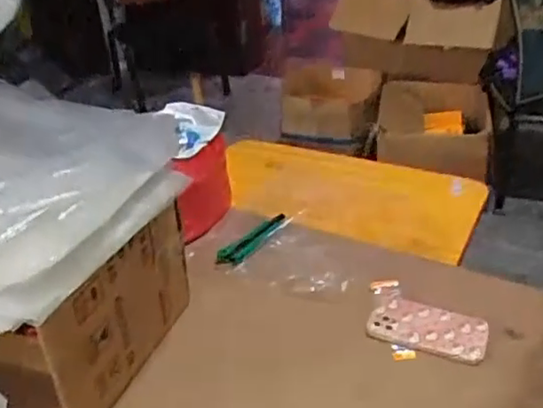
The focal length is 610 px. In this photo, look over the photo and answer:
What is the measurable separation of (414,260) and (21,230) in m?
0.592

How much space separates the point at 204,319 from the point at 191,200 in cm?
22.7

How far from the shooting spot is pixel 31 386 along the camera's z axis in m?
0.830

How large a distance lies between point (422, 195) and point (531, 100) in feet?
2.816

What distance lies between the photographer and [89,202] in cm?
67.1

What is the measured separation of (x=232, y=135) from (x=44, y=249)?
141.1 cm

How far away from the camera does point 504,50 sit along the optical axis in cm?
200.5

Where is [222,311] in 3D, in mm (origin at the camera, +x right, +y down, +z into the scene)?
(-73, 160, 915)

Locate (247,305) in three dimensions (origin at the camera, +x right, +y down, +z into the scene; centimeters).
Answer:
(-3.7, 15.3, 92.9)

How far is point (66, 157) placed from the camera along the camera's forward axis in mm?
675

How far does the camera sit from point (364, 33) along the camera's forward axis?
2090mm

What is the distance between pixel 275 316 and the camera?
3.033 feet

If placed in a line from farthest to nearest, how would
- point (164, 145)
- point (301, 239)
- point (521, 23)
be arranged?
point (521, 23)
point (301, 239)
point (164, 145)

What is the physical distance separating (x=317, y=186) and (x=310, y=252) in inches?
7.93

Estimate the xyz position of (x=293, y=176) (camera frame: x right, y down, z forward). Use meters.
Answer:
(0.042, -0.052, 1.168)

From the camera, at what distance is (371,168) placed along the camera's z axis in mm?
1202

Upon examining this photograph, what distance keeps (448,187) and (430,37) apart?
113.5cm

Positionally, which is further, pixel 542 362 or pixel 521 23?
pixel 521 23

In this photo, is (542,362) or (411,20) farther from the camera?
(411,20)

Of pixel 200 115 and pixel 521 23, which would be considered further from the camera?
pixel 521 23

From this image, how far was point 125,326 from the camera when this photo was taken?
0.771 meters

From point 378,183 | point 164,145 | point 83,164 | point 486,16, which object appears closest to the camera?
point 83,164

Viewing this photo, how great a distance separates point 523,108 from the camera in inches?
70.91
